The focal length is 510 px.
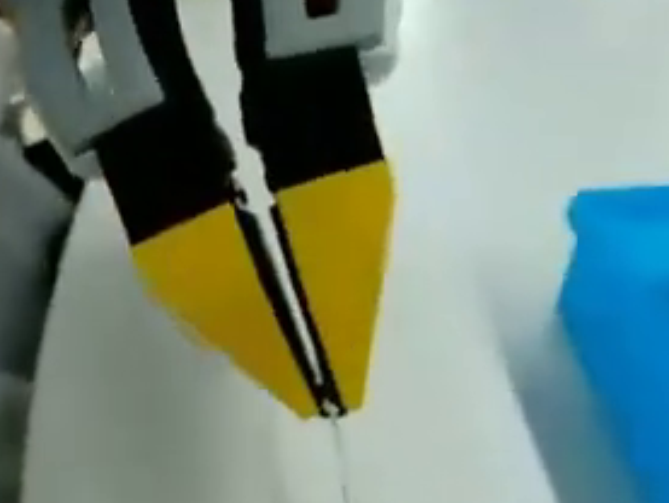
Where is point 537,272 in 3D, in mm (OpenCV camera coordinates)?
(87, 7, 210)

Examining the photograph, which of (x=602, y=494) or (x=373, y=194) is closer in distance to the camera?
(x=373, y=194)

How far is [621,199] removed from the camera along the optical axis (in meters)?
0.163

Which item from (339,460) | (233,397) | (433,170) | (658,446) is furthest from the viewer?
(433,170)

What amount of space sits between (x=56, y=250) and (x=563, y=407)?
28.2cm

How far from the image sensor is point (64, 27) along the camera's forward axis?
87mm

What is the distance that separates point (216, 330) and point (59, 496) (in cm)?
12.2

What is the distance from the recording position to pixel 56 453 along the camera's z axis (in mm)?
168

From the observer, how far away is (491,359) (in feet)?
0.591

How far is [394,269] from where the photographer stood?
0.217m

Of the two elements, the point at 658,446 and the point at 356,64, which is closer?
the point at 356,64

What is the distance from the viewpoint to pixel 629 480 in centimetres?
13.8

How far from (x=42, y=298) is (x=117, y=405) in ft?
0.409

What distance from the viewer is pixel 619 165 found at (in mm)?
266

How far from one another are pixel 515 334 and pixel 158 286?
14.1 cm

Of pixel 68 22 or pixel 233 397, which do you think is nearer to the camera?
pixel 68 22

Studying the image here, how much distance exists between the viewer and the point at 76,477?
0.160 m

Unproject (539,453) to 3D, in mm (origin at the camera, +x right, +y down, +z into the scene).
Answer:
(68, 66, 151)

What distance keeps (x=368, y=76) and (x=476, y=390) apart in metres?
0.120

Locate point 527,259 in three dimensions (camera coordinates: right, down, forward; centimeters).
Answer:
(8.5, 0.2, 21.5)

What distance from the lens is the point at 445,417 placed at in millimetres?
165

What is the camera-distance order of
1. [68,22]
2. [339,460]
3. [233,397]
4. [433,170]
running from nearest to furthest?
[68,22] → [339,460] → [233,397] → [433,170]

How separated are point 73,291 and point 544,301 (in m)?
0.219
